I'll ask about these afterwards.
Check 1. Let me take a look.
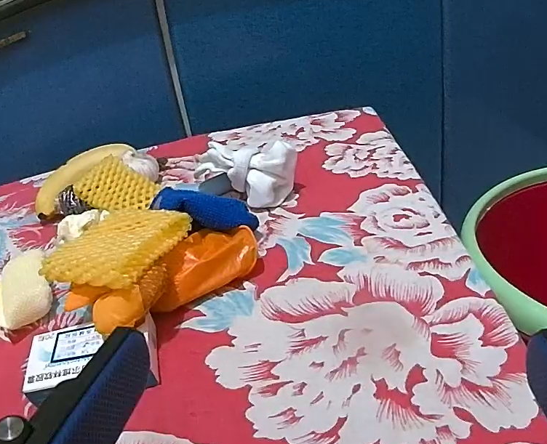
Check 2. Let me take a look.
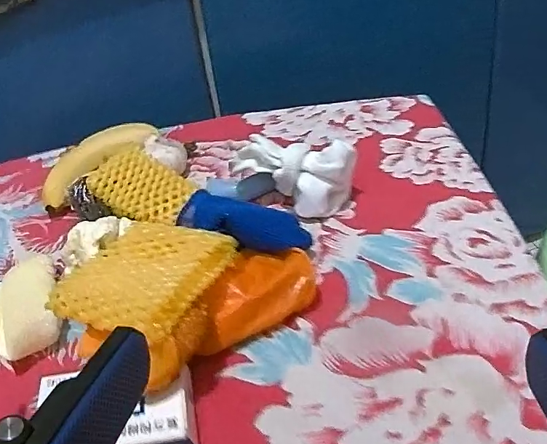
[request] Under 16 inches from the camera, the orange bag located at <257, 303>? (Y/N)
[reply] Y
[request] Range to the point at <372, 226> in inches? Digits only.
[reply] 12
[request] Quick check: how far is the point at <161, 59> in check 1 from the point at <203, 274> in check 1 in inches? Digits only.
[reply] 18
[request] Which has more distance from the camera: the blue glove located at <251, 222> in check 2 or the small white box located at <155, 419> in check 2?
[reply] blue glove
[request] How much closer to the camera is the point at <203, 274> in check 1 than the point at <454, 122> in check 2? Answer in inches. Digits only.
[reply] 17
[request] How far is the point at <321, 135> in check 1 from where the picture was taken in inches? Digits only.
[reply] 20
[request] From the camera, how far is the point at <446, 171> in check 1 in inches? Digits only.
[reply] 34
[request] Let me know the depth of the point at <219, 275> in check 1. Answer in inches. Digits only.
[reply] 12
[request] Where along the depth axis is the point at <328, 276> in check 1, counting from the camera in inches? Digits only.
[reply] 12
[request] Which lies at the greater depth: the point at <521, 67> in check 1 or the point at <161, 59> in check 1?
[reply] point at <521, 67> in check 1
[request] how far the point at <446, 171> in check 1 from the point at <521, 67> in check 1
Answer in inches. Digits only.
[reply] 11
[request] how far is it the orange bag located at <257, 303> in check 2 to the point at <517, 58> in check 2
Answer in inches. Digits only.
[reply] 27
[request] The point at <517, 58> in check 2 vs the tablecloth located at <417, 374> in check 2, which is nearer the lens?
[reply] tablecloth located at <417, 374> in check 2
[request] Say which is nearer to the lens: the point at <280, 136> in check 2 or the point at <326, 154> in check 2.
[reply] point at <326, 154> in check 2
